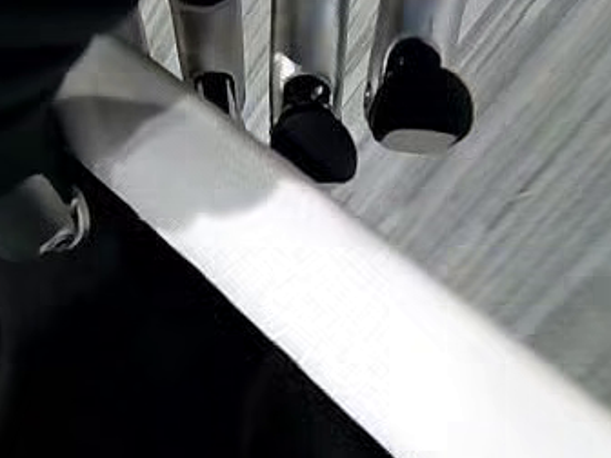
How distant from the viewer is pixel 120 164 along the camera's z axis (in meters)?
0.095

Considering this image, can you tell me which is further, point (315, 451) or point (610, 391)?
point (610, 391)

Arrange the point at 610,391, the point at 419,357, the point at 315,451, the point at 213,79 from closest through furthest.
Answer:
the point at 419,357 → the point at 315,451 → the point at 213,79 → the point at 610,391

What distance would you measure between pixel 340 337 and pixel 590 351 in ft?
2.277

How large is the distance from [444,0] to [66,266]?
0.303 ft

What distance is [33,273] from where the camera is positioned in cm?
12.3

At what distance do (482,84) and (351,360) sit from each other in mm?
814

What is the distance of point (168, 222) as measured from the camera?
0.307 feet

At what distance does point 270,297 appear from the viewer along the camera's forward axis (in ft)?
0.289

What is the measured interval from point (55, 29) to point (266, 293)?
4.7 cm

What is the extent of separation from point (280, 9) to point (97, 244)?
63 mm

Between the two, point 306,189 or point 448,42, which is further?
point 448,42

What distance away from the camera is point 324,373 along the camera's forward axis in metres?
0.086

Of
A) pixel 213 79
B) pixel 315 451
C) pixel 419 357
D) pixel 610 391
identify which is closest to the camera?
pixel 419 357

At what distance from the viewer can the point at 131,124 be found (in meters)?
0.095

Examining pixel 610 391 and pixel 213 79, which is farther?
pixel 610 391

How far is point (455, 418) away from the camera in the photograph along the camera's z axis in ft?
0.264

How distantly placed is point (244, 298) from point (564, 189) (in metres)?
0.725

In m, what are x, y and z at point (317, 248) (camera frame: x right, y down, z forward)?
(0.002, 0.003, 0.087)

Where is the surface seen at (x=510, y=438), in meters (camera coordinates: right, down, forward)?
(0.027, 0.028, 0.079)

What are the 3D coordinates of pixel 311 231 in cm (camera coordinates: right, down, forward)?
(0.1, 0.0, 8.8)

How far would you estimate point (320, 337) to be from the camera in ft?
0.282

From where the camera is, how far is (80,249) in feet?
0.399
